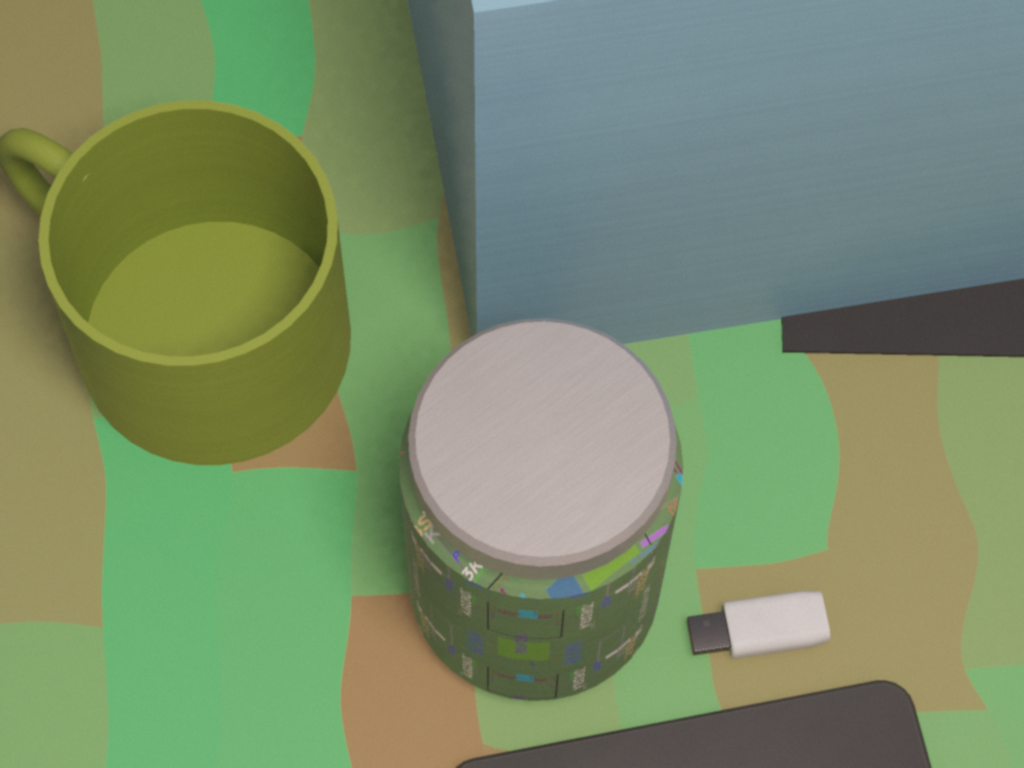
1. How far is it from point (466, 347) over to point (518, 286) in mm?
88 mm
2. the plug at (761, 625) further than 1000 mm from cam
nope
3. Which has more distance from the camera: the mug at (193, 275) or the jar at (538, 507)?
the mug
